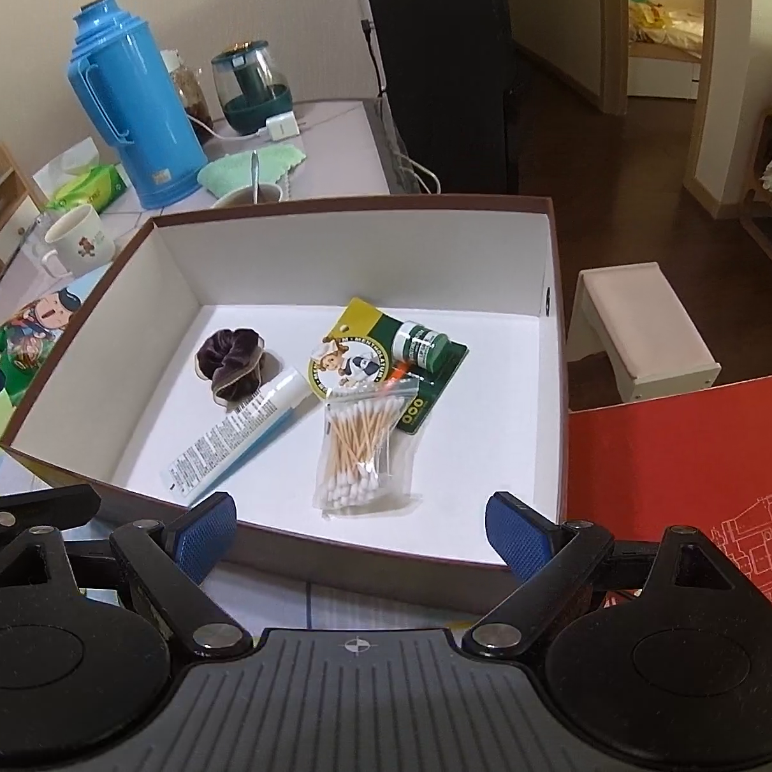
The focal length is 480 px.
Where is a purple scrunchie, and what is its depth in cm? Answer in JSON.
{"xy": [229, 366], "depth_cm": 36.4}
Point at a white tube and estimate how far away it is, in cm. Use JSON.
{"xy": [240, 434], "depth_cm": 34.1}
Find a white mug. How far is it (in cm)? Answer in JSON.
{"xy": [78, 242], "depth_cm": 52.9}
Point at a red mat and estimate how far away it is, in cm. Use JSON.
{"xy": [707, 486], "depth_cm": 33.8}
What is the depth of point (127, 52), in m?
0.47
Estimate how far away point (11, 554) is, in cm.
7.0
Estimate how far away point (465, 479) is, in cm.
30.8
